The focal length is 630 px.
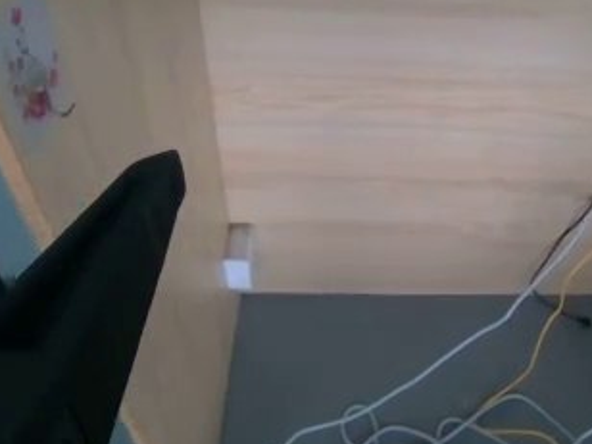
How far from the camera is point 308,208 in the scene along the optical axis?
1063 millimetres

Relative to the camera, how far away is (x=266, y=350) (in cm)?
116.5

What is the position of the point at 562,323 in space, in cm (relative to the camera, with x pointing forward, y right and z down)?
(115.7, 51.1, 19.9)

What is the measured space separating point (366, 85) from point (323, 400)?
555 millimetres

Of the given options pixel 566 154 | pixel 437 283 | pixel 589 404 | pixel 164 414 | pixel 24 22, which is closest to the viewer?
pixel 24 22

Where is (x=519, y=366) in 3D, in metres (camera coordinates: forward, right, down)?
(1.118, 0.411, 0.267)

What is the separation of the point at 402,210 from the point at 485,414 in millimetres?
384

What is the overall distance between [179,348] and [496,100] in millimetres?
546

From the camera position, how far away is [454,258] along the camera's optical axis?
1.15 meters

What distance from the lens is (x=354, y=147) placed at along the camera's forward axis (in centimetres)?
95.5

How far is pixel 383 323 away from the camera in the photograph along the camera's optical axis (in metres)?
1.18

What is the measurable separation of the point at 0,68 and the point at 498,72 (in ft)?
2.18

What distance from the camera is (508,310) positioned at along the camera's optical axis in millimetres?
1181

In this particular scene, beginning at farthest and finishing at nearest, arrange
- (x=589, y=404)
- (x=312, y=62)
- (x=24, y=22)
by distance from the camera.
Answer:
1. (x=589, y=404)
2. (x=312, y=62)
3. (x=24, y=22)

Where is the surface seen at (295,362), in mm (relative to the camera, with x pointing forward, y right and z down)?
(1149, 3, 253)

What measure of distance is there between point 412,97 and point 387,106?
39 mm

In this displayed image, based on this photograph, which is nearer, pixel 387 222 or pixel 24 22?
pixel 24 22

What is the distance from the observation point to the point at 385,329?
117.8cm

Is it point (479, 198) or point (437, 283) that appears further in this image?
point (437, 283)

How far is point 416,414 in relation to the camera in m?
1.08

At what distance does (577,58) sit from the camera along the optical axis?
0.82 m

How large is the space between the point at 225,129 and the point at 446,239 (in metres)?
0.44

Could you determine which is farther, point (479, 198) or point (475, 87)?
point (479, 198)
